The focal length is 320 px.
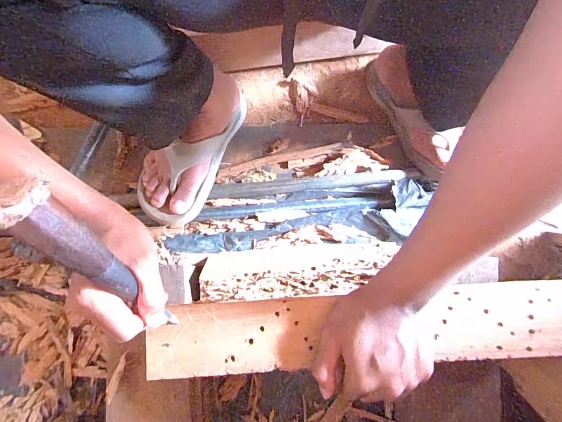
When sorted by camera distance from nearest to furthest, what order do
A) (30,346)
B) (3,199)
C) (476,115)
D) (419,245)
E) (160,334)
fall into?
(3,199) → (476,115) → (419,245) → (160,334) → (30,346)

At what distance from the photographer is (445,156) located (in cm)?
53.4

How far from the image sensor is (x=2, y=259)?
51.2 centimetres

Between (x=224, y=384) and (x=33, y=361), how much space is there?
0.298 meters

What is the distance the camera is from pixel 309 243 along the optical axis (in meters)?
0.533

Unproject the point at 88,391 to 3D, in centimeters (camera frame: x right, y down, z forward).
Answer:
(-29.3, 27.4, 48.6)

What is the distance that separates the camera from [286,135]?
23.19 inches

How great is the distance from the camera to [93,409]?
0.480m

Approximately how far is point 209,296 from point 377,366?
10.41 inches

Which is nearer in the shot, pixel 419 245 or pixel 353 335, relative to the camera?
pixel 419 245

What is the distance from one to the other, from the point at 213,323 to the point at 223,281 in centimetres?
12.7

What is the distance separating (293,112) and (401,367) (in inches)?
18.23

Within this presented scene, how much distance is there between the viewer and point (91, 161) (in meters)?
0.526

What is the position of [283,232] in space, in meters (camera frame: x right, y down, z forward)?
(0.004, 0.035, 0.529)

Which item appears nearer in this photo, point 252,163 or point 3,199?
point 3,199

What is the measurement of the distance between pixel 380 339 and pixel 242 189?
0.326m

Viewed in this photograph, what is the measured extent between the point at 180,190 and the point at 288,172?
0.190 m

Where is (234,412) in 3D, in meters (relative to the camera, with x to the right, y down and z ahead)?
(-0.068, 0.295, 0.471)

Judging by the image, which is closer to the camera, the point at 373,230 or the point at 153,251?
the point at 153,251

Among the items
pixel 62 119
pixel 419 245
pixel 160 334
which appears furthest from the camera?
pixel 62 119

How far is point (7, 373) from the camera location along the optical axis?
489 mm

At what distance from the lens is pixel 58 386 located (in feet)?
1.585

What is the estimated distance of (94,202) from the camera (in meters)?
0.303
